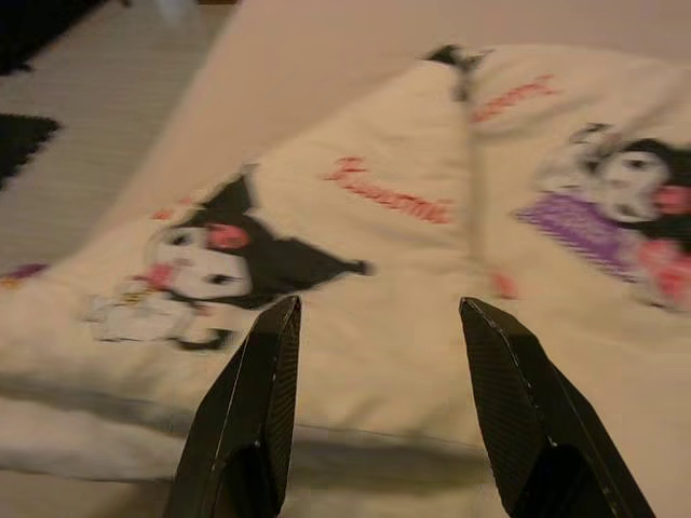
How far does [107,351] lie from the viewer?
0.335 metres

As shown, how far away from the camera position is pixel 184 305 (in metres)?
0.375

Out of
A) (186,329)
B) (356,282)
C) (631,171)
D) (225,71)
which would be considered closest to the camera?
(186,329)

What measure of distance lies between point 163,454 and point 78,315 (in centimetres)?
13.5

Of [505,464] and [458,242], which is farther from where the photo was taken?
[458,242]

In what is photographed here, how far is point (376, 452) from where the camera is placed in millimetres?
308

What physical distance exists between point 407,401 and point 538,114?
434 mm

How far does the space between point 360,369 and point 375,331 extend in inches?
1.76

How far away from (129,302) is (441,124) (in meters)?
0.377

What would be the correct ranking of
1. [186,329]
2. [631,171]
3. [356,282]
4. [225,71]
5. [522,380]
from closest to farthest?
[522,380]
[186,329]
[356,282]
[631,171]
[225,71]

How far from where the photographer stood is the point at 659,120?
1.805 feet

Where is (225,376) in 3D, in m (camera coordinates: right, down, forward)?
(-0.022, 0.021, 0.080)

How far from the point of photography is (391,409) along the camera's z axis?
1.026ft

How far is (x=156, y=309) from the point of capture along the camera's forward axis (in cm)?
37.0

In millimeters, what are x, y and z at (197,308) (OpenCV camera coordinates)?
(-128, 43, 373)

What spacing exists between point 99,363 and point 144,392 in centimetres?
4.4

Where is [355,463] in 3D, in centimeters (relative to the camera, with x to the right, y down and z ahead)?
(0.5, 14.9, 32.0)

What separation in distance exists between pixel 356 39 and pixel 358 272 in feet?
1.842

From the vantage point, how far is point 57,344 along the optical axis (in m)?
0.345

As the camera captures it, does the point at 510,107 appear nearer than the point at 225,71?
Yes

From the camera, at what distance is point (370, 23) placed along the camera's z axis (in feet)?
2.716

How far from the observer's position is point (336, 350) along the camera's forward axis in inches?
13.85
